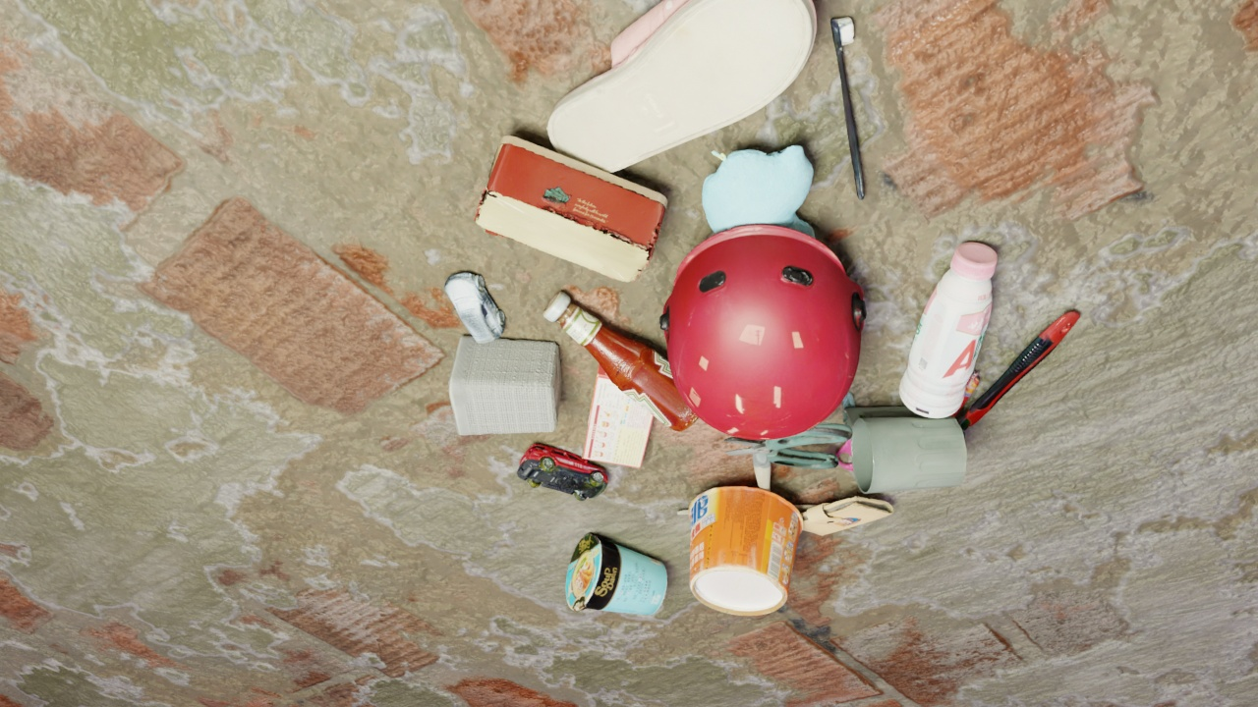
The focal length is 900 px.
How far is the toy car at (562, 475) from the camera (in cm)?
116.7
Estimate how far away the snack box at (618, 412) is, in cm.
109.8
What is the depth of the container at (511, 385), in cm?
103.5
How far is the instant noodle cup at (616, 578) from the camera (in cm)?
129.0
